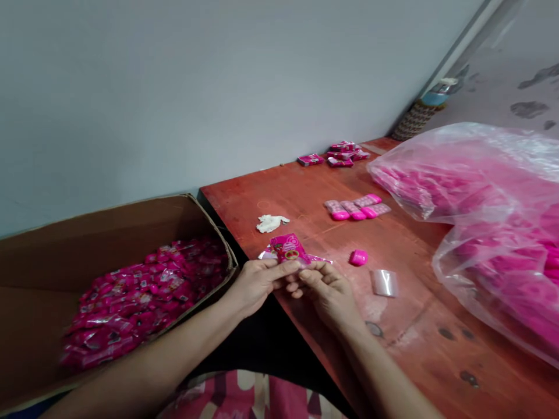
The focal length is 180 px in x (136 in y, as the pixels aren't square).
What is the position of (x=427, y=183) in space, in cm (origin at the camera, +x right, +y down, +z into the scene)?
(36.0, -8.4, 47.2)

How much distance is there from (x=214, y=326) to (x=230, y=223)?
249 millimetres

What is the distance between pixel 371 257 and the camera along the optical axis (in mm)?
382

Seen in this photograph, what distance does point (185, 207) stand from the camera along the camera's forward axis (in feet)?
1.683

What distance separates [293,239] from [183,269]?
509 millimetres

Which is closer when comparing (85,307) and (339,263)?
(339,263)

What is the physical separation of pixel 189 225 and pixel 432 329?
649mm

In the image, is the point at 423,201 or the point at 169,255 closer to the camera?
the point at 423,201

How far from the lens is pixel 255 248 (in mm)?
373

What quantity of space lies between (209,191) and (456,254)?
58.5 centimetres

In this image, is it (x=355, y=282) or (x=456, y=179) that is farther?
(x=456, y=179)

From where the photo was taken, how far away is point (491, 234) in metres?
0.371

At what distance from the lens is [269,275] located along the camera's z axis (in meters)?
0.249

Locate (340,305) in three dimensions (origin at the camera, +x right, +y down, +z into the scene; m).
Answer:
(0.077, 0.164, 0.240)

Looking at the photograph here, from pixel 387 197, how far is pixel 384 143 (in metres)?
0.411

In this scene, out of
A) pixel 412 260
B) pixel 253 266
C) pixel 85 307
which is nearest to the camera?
pixel 253 266

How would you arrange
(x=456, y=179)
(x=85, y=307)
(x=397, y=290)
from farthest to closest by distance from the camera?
(x=85, y=307) → (x=456, y=179) → (x=397, y=290)

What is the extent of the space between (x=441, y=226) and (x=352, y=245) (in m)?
0.237

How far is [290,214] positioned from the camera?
0.444m

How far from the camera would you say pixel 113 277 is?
23.27 inches

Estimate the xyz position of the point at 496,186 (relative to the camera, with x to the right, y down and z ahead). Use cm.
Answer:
(38.7, -5.5, 35.2)

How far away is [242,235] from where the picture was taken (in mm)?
393

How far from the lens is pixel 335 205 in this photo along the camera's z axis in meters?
0.464
